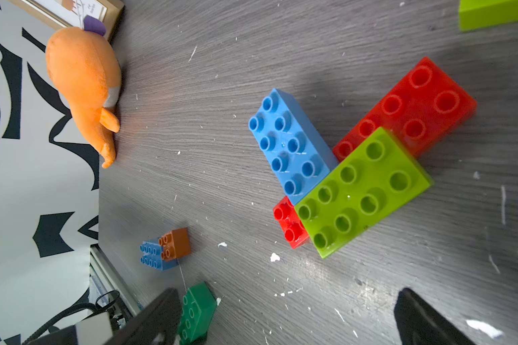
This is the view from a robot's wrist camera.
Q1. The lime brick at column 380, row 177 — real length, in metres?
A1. Roughly 0.063 metres

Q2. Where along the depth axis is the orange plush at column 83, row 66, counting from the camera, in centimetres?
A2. Roughly 37.6 centimetres

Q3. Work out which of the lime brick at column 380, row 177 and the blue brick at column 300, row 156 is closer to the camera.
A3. The lime brick

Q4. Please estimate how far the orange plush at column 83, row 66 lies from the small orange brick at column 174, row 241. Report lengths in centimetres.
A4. Roughly 33.1 centimetres

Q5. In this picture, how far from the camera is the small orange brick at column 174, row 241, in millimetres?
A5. Roughly 280 millimetres

